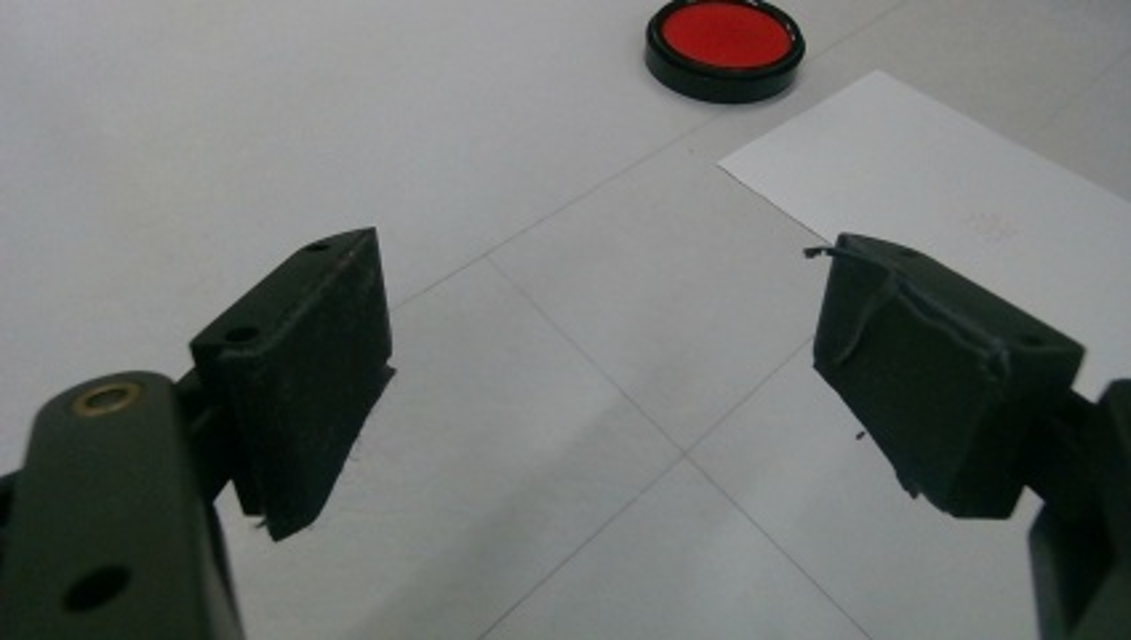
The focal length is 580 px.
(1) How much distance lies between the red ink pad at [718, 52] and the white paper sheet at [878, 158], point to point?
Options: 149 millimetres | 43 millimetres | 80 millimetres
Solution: 80 millimetres
